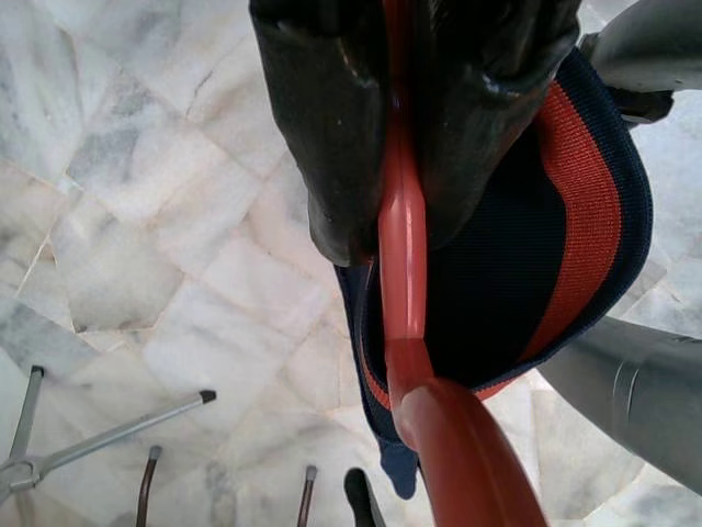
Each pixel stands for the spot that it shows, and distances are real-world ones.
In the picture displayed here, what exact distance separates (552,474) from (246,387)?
0.711m

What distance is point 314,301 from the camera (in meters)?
0.912

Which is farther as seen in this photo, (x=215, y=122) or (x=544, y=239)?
(x=215, y=122)

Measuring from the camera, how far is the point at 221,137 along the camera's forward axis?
2.771 ft

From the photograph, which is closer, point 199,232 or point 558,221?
point 558,221

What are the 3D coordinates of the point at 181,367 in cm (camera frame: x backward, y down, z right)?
(-100.4, 22.3, -39.3)

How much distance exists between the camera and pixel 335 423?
990 millimetres

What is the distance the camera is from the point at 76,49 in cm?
83.8

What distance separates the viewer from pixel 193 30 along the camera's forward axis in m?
0.798

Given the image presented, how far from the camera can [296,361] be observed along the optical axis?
95.8 centimetres

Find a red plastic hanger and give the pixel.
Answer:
(405, 258)

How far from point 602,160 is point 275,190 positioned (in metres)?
0.799

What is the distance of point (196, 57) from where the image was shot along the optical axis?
81.0 cm

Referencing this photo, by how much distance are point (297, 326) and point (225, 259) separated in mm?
208

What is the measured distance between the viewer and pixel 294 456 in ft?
3.386

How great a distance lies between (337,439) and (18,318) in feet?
2.675

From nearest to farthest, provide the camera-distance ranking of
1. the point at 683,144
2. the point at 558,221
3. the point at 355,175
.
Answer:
1. the point at 355,175
2. the point at 558,221
3. the point at 683,144

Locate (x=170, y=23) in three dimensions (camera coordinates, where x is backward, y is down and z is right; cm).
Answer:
(-80.0, -46.0, -33.5)
